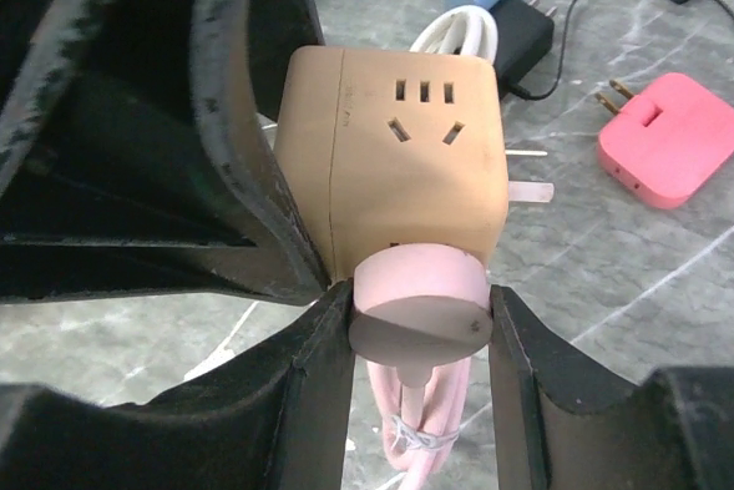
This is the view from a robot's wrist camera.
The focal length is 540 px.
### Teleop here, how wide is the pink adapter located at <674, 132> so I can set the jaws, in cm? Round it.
7 centimetres.

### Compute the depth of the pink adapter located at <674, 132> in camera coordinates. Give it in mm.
278 millimetres.

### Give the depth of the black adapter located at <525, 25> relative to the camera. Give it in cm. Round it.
30 centimetres.

